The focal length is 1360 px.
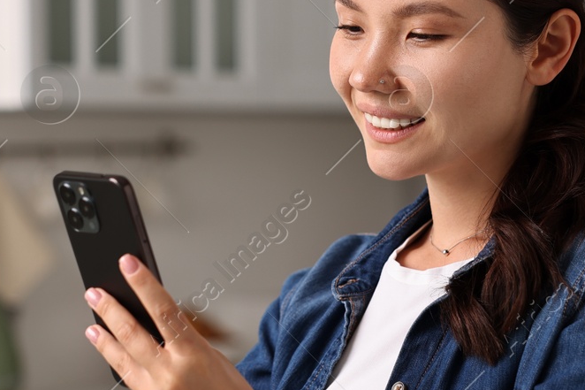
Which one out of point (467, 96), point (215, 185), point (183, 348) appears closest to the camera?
point (183, 348)

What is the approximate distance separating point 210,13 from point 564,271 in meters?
2.28

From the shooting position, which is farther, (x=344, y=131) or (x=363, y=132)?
(x=344, y=131)

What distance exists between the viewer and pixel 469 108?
1025mm

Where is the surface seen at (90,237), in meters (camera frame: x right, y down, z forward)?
(-0.14, 0.03, 0.96)

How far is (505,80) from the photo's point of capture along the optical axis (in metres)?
1.03

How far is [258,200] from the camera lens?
3804 millimetres

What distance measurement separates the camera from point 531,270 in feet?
3.25

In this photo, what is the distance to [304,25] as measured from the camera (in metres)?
3.46

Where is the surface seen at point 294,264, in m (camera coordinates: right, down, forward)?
(0.01, 0.20, 3.95)

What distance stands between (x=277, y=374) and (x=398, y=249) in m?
0.15

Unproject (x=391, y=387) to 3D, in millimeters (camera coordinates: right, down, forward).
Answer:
(75, 147, 1037)

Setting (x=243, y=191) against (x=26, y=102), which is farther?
(x=243, y=191)

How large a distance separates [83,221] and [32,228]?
7.10ft

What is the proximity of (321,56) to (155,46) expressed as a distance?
642 millimetres

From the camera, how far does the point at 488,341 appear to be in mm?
992

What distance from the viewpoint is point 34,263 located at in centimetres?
306

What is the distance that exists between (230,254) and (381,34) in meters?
2.70

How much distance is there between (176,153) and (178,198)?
0.12 m

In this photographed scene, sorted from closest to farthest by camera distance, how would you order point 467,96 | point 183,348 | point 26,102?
1. point 183,348
2. point 467,96
3. point 26,102

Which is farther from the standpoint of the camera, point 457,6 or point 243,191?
point 243,191

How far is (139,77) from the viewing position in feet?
9.79

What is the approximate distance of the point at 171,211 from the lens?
3.50m
